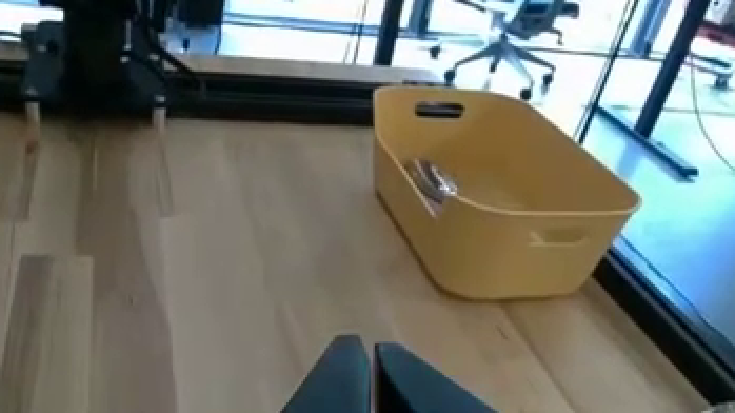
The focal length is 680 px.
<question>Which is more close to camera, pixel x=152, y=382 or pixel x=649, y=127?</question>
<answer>pixel x=152, y=382</answer>
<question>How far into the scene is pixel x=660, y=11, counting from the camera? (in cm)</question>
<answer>386.0</answer>
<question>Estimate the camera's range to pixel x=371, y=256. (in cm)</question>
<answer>49.8</answer>
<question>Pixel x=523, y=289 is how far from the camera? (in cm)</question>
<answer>47.2</answer>
